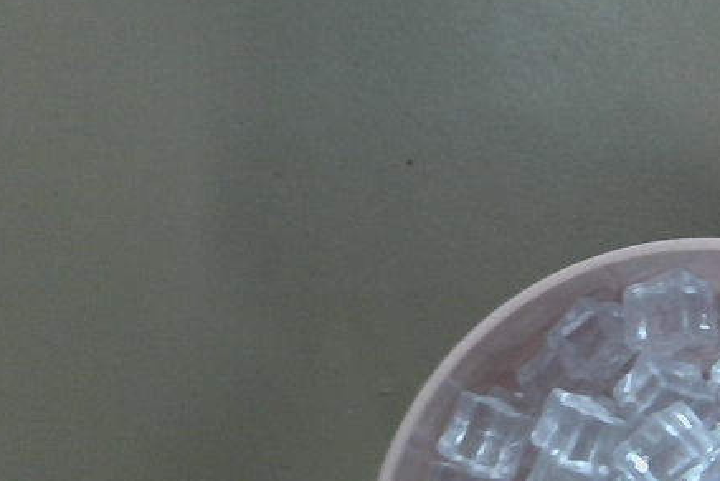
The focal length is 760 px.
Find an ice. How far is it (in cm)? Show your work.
Position in the image: (484, 438)
Opposite edges: (450, 419), (520, 453)
Apparent size = √((520 − 450)² + (453 − 419)²) = 78 px
True size ≈ 2.7 cm
Distance = focal length × true size / apparent size = 760 × 2.7 / 78 = 26.3 cm
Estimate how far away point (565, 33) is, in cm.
31.9
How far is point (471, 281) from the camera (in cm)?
31.8
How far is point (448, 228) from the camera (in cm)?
31.9
